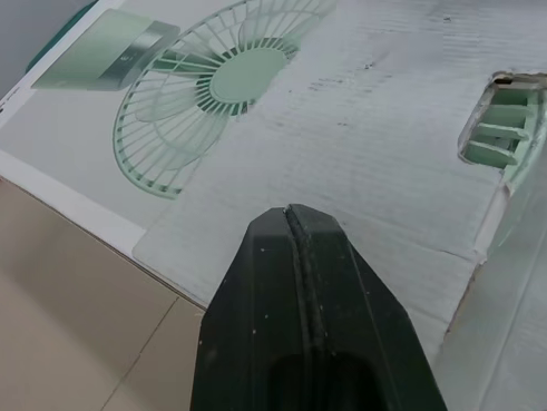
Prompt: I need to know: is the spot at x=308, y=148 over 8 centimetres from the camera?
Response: yes

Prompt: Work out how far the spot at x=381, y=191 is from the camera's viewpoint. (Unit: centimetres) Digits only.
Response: 10.7

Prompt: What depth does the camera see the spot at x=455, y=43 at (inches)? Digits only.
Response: 5.0

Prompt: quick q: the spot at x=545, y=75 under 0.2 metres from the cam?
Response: yes

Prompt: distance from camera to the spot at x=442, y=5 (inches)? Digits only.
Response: 5.4

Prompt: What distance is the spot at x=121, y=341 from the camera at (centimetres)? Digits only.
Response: 21.7

